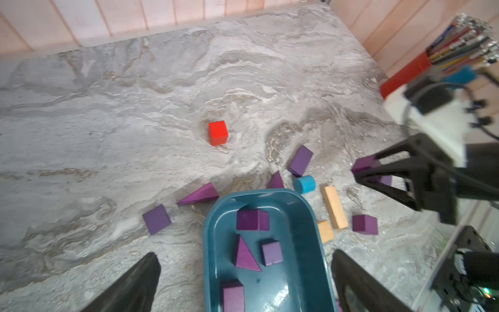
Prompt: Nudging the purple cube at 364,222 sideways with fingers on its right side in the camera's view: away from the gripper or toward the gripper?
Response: toward the gripper

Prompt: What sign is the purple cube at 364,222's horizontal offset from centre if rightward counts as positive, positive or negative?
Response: positive

